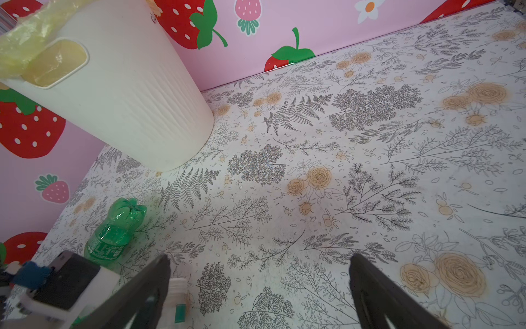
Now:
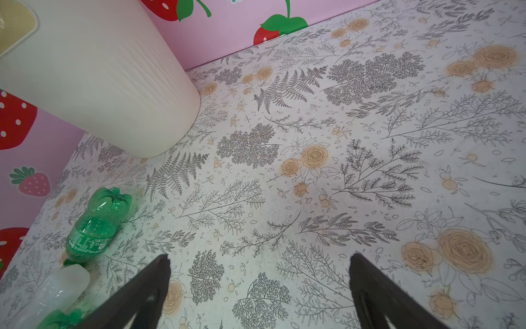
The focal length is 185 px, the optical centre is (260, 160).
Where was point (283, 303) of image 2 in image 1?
[286, 317]
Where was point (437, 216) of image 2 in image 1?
[433, 240]
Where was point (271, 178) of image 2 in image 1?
[277, 196]
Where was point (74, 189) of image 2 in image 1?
[92, 198]
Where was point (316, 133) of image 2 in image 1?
[321, 156]
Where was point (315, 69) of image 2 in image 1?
[320, 96]
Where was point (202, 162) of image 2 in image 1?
[214, 178]
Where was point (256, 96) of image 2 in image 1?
[265, 119]
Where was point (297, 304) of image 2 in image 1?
[300, 319]
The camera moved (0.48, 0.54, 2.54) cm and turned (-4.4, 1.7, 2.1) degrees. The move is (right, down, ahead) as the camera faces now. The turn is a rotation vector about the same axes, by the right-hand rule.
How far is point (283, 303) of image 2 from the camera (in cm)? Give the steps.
Match in image 1: (286, 317)
Lens distortion: small, but non-square pixels can throw off triangulation
Depth by eye ~ 21.7 cm
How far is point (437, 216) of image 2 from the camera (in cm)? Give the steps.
Match in image 1: (433, 240)
Lens distortion: small
With the camera's turn undone = (433, 240) rotated by (4.4, -1.7, -2.1) degrees = (421, 216)
Shift in x = 421 - 437 = -16 px
Pixels from centre = 421 - 260 = 161 px
Depth = (focal length * move right - pixels from centre * move ahead) / shift = (185 * 0.48 - 161 * 2.54) / (-16) = (88.8 - 408.94) / (-16) = -320.14 / (-16) = 20.0 cm
